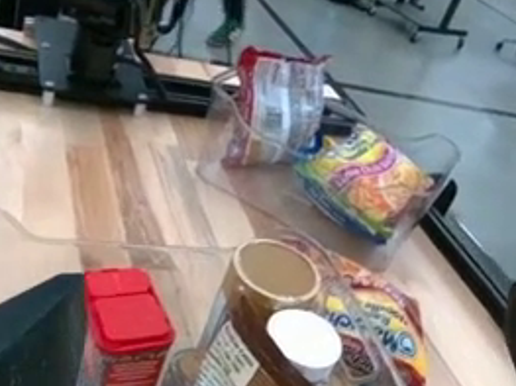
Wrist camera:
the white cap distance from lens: 0.371 m.
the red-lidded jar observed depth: 0.369 m.
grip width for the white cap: 0.044 m.
